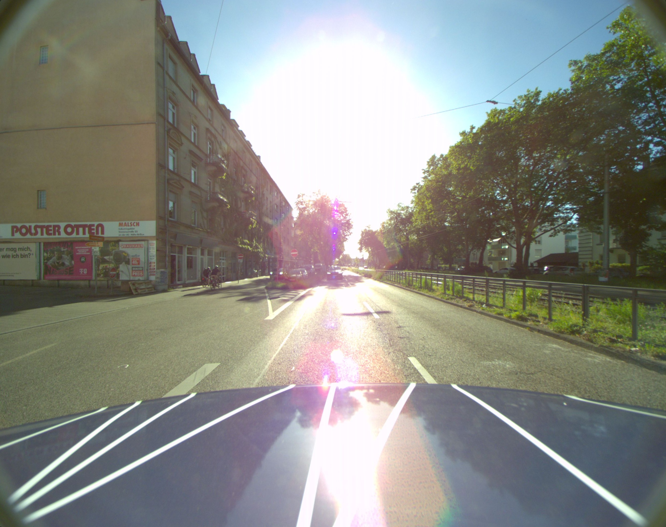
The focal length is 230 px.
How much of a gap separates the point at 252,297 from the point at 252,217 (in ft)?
66.3

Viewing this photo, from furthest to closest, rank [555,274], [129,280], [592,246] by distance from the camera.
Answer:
[592,246], [555,274], [129,280]

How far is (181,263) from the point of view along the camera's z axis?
18.3 meters

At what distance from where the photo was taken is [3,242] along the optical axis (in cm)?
1644

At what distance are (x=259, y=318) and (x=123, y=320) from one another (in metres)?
4.86

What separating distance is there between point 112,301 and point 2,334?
5592 millimetres

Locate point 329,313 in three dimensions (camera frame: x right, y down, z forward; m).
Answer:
(-0.18, 1.69, 8.31)

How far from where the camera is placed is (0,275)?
53.5ft

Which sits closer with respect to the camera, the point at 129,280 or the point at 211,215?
the point at 129,280

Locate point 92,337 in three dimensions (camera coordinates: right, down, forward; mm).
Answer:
(-6403, 1893, 6198)

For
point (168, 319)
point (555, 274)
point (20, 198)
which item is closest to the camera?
point (168, 319)

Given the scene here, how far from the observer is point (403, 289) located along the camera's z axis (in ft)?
47.7

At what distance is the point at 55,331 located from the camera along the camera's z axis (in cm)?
705

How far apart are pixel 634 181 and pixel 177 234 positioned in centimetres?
3682

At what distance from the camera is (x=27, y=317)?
8.19 m

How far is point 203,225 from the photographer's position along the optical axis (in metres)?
20.8

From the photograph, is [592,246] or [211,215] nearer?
[211,215]

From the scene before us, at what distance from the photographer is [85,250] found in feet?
51.2

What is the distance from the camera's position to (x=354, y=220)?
5834 cm

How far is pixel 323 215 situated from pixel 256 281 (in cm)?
2678

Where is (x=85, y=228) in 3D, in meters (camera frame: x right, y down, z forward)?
(-16.72, -2.50, 15.72)

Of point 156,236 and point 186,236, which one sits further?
point 186,236

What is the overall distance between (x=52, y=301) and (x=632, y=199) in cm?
4224
